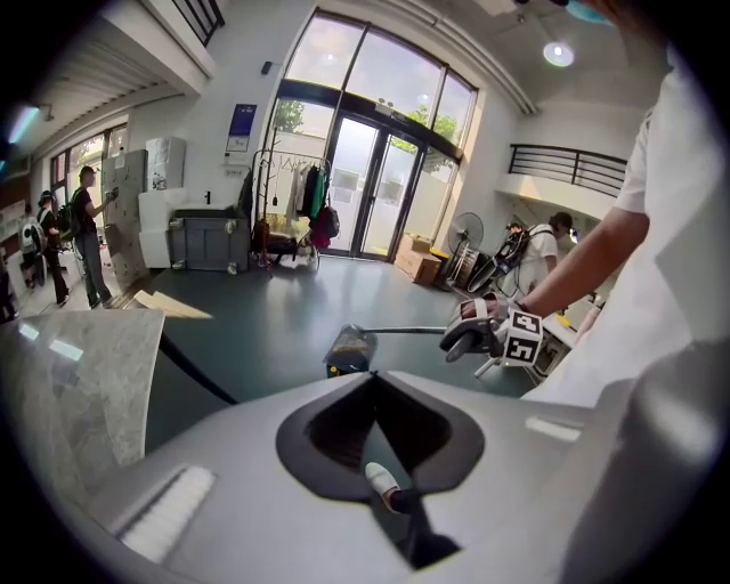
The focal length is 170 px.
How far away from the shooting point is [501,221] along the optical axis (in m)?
3.32

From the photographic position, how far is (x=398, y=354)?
135.8cm

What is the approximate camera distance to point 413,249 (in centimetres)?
295.2

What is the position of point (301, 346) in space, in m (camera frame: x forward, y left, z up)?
(1.193, 0.488, -0.409)

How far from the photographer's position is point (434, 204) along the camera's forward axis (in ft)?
10.24

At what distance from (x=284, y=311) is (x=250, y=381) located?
0.73 meters

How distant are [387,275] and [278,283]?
1701 millimetres

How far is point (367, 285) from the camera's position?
2.36 m

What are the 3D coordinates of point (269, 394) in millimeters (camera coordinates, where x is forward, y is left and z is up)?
(815, 557, -588)

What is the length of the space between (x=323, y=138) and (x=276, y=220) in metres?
1.40

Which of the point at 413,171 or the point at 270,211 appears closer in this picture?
the point at 270,211

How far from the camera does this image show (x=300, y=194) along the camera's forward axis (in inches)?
73.85

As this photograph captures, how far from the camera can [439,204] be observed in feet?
10.37

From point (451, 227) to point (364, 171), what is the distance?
1951mm

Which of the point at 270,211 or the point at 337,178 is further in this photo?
the point at 337,178

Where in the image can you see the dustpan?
[350,348]

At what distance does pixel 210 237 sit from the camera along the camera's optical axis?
1563 mm

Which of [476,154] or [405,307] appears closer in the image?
[405,307]
